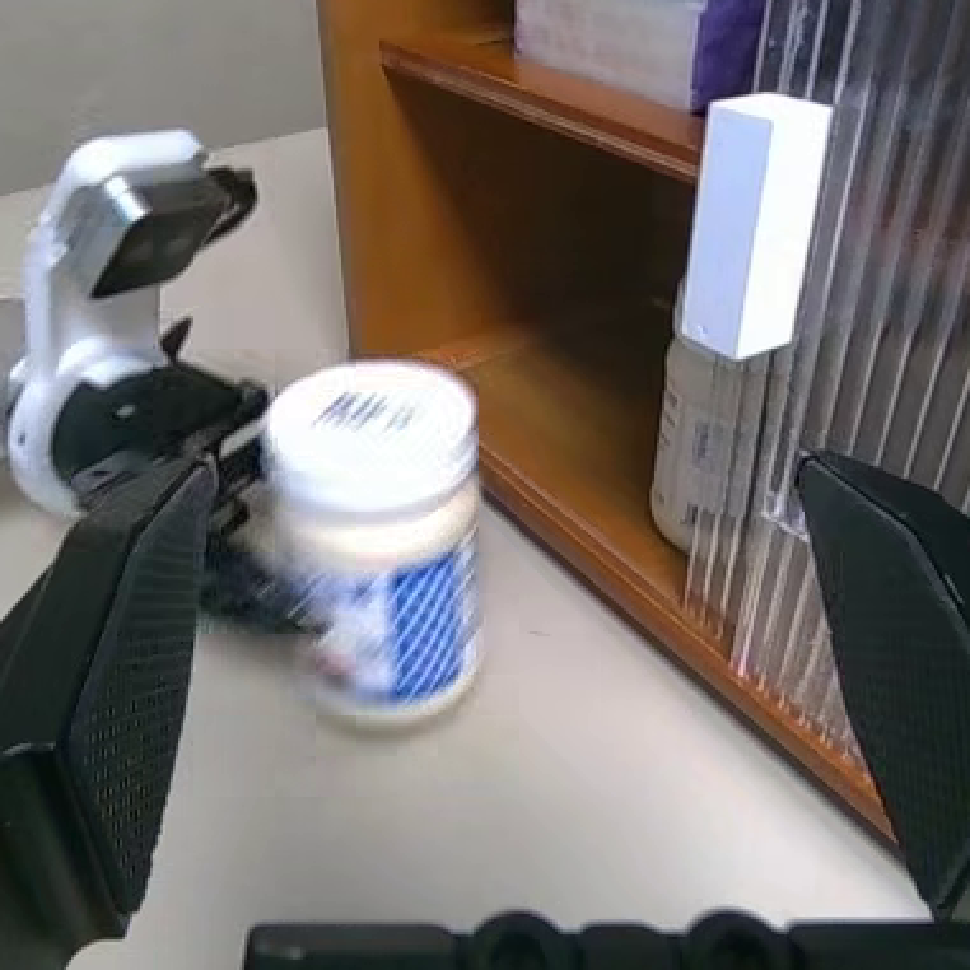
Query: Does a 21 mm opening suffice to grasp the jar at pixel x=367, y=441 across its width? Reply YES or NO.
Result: NO
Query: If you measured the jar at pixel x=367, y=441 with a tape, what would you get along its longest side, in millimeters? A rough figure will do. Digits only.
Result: 97
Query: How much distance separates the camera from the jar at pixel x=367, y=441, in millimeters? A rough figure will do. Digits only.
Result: 243
